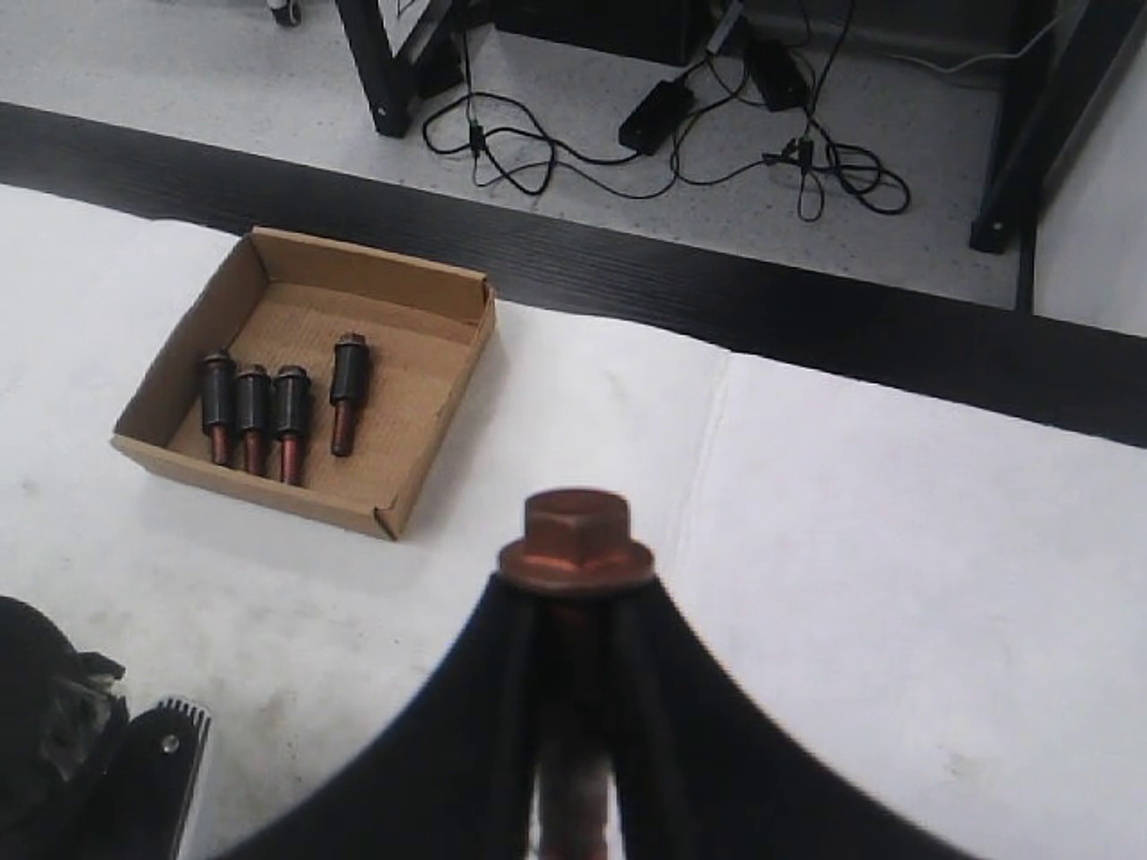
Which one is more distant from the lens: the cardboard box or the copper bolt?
I'd go with the cardboard box.
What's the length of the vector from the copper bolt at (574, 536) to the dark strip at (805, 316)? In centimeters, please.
Roughly 44.6 centimetres in a straight line.
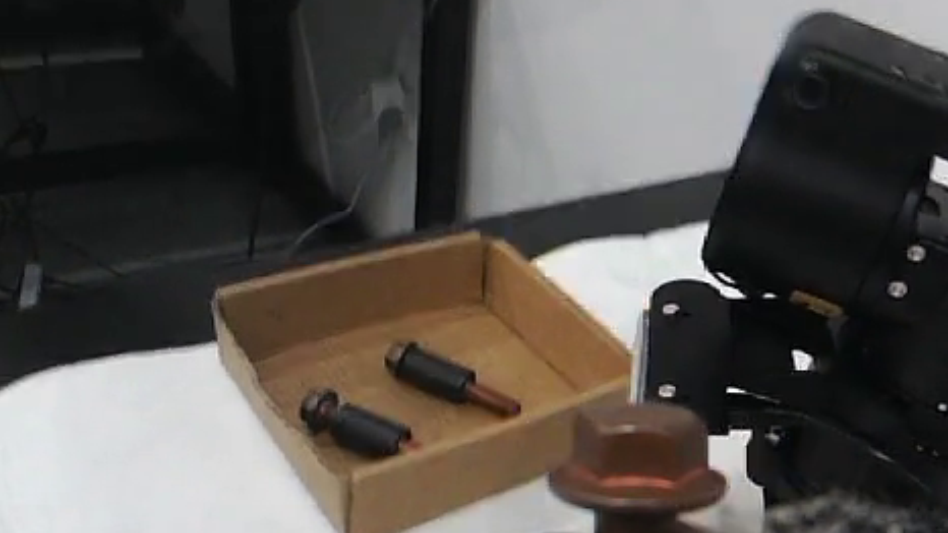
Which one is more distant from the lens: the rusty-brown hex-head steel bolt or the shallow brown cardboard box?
I'd go with the shallow brown cardboard box.
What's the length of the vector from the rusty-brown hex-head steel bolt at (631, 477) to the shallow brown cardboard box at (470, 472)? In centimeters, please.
Roughly 34.0 centimetres in a straight line.
